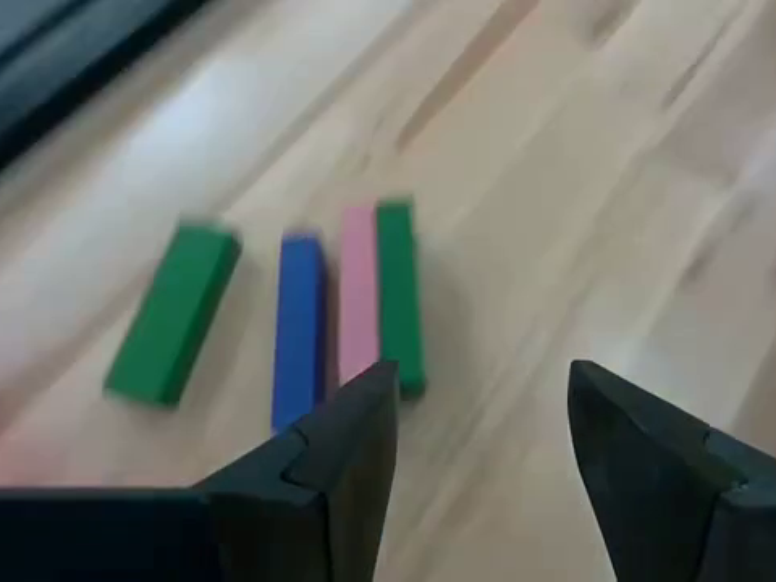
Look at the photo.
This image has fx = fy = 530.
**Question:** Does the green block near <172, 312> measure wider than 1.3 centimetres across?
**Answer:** Yes

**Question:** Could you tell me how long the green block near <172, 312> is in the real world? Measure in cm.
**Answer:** 7.2

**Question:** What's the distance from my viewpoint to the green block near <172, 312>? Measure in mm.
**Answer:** 195

